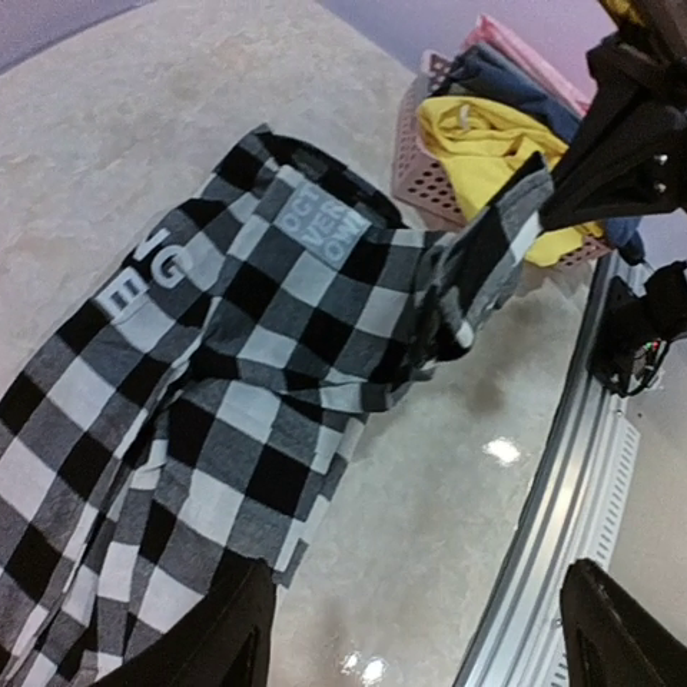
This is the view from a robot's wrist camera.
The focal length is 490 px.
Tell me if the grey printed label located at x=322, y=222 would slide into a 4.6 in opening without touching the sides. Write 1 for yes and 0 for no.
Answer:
1
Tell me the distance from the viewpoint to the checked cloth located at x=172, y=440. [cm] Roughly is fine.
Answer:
29 cm.
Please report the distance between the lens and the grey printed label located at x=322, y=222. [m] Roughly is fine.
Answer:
0.39 m.
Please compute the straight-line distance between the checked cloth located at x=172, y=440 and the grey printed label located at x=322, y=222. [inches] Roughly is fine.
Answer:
8 in.
